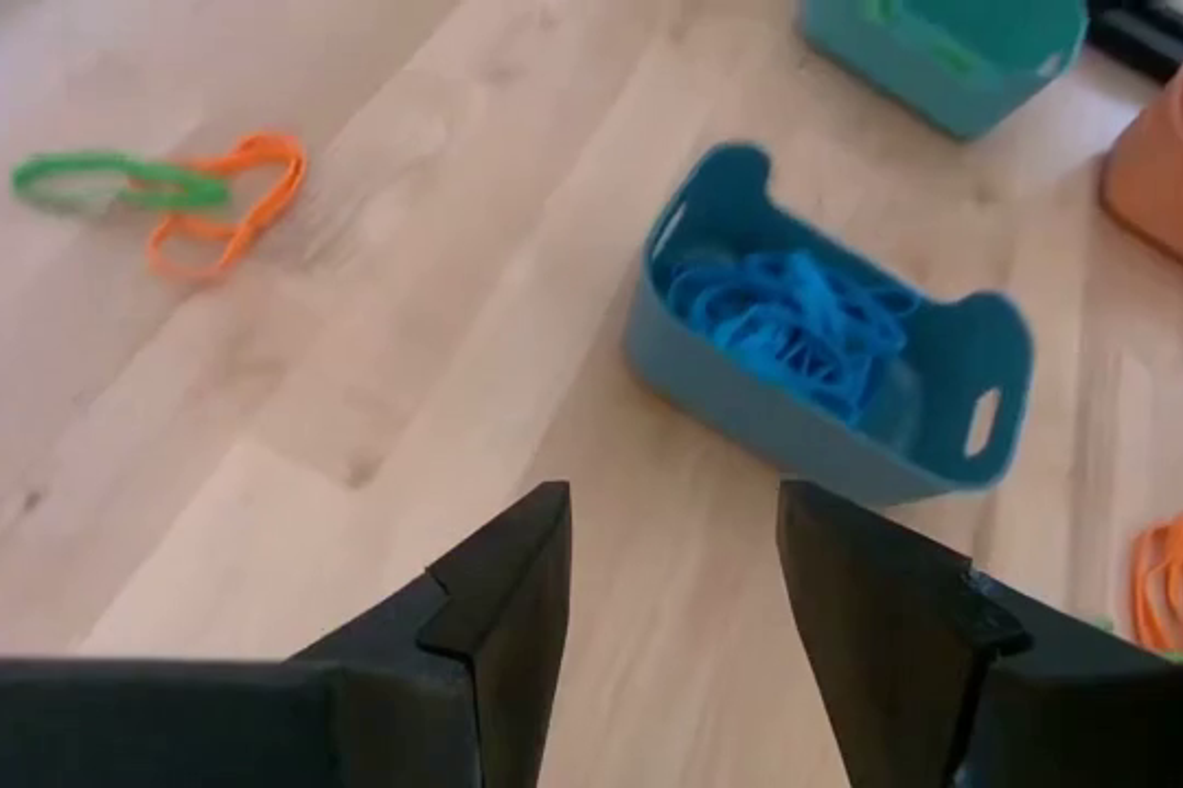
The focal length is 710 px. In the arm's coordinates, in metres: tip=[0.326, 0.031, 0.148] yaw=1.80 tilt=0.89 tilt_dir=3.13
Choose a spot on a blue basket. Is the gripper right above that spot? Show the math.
Blue basket: pixel (890, 460)
Going straight down, the gripper lands at: (513, 670)
Offset right in the picture: about 0.114 m
Offset up in the picture: about 0.064 m
Picture right, in the arm's axes = (cos(yaw), sin(yaw)) = (cos(1.80), sin(1.80)) = (-0.227, 0.974)
Picture up, in the arm's axes = (-sin(yaw), cos(yaw)) = (-0.974, -0.227)
Move = offset right * picture right + offset up * picture up = 0.114 * (-0.227, 0.974) + 0.064 * (-0.974, -0.227) = (-0.088, 0.097) m
Goal = tip + move = (0.326, 0.031) + (-0.088, 0.097) = (0.238, 0.128) m
Length of the move = sqrt((-0.088)^2 + 0.097^2) = 0.131 m
Lined up (within 0.02 m)? 0.131 >= 0.02, so no
